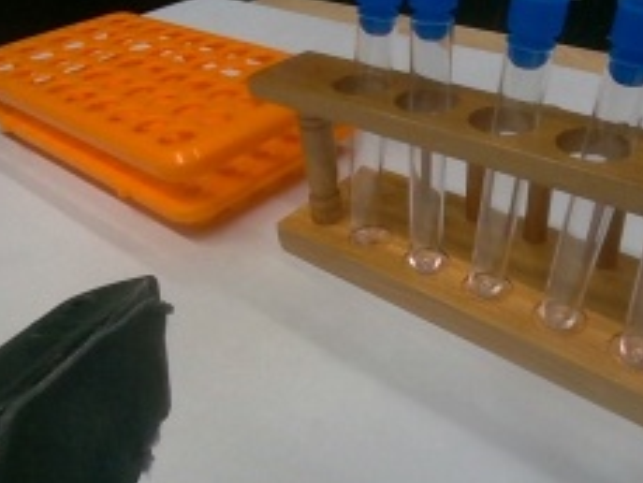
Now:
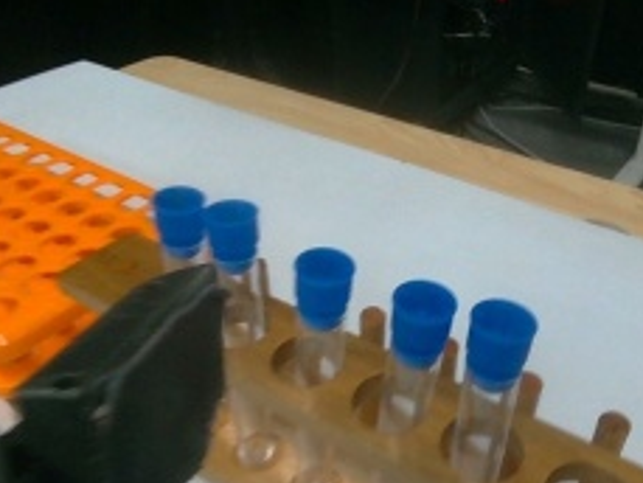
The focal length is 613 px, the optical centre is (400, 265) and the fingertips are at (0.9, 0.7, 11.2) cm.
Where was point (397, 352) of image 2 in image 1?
[617, 62]
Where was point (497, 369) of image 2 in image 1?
out of view
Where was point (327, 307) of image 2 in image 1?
[539, 33]
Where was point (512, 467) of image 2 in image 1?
out of view
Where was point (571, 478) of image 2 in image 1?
out of view
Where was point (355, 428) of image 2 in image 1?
[563, 158]
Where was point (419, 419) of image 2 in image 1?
[627, 154]
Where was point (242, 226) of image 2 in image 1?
out of view
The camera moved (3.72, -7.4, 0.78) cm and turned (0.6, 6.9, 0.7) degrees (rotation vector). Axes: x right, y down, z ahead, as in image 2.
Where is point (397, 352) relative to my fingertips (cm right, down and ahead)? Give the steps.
In image 1: (617, 62)
Lens distortion: small
Without the rotation = (617, 62) rotated by (-0.6, -6.9, -0.7) degrees = (534, 74)
Disparity in y = 74 - 352 = -278 px
Pixels from centre = 74 - 265 = -191 px
Depth = (focal length * move down - pixels from centre * move ahead) / disparity = (613 * (-7.4) - (-191) * 0.78) / (-278) = (-4536.2 - (-148.98)) / (-278) = -4387.22 / (-278) = 15.8 cm
Right of the camera = (x - centre x) * depth / focal length = (397 - 400) * 15.8 / 613 = -0.1 cm
Down from the camera = (y - centre y) * depth / focal length = (352 - 265) * 15.8 / 613 = 2.2 cm
From the fingertips = (right, down, depth) - fingertips = (-0.1, 2.2, 15.8) - (0.9, 0.7, 11.2) = (-1.0, 1.5, 4.6) cm
Would the fingertips close on that exact spot? no
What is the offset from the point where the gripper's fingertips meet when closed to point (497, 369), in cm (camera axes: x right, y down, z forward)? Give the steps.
In image 1: out of view, so can't triangulate
Depth by eye ~ 14.5 cm
Right of the camera = (x - centre x) * depth / focal length = (497 - 400) * 14.5 / 613 = 2.3 cm
Down from the camera = (y - centre y) * depth / focal length = (369 - 265) * 14.5 / 613 = 2.5 cm
From the fingertips = (right, down, depth) - fingertips = (2.3, 2.5, 14.5) - (0.9, 0.7, 11.2) = (1.4, 1.8, 3.3) cm
Would the fingertips close on that exact spot? no
